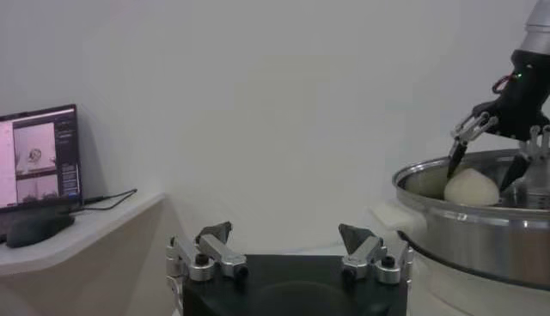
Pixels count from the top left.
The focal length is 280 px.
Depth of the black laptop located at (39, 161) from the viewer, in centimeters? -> 69.4 centimetres
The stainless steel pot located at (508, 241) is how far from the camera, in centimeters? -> 25.0 centimetres
